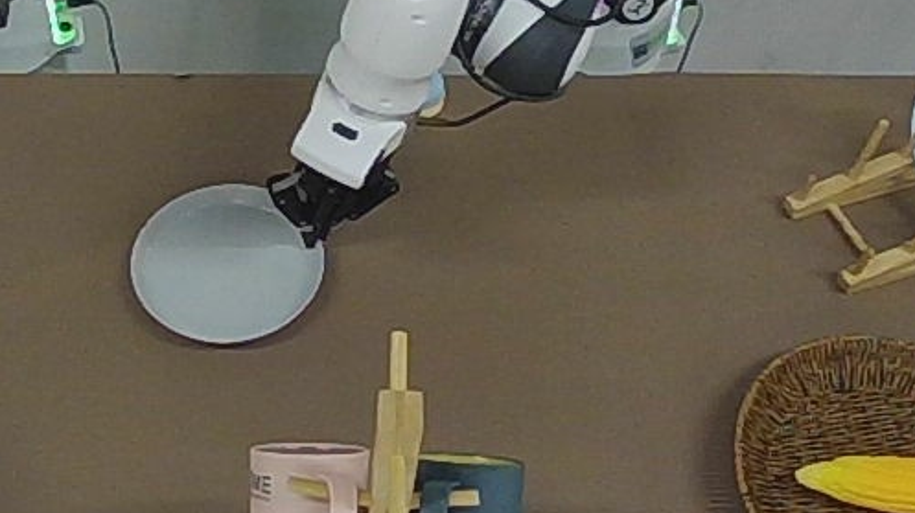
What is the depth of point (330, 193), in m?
1.02
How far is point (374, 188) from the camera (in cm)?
105.3
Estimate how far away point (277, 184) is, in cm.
101.6
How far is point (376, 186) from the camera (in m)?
1.05
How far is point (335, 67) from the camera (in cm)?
90.1
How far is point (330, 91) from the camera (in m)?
0.91
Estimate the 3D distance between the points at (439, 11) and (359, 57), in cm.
7.5
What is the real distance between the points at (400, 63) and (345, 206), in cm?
21.6
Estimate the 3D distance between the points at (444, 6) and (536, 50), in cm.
9.9
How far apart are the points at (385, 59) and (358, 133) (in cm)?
7.3
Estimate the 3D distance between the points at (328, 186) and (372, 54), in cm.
18.1
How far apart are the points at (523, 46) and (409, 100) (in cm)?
9.8
